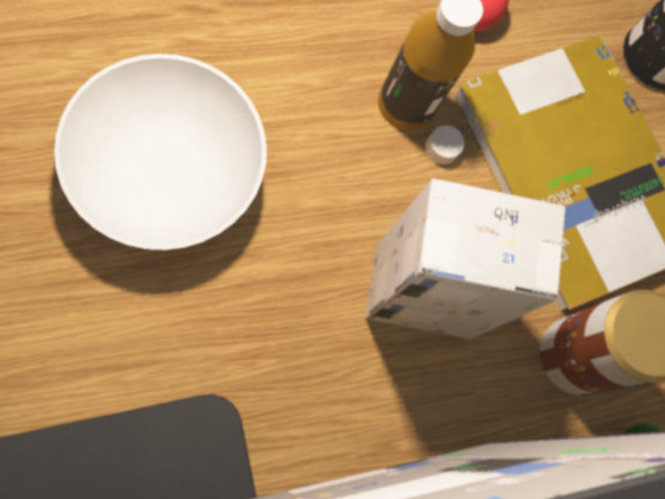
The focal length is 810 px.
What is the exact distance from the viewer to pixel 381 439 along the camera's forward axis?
2.141ft

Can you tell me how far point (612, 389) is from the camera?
0.627m

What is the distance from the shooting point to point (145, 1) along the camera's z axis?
2.351 feet

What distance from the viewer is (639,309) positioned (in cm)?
58.3

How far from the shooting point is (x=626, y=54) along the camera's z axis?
0.769m

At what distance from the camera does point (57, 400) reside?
2.034 ft

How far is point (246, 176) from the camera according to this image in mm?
657

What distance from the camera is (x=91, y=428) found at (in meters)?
0.609

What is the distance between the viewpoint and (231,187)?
2.188 feet
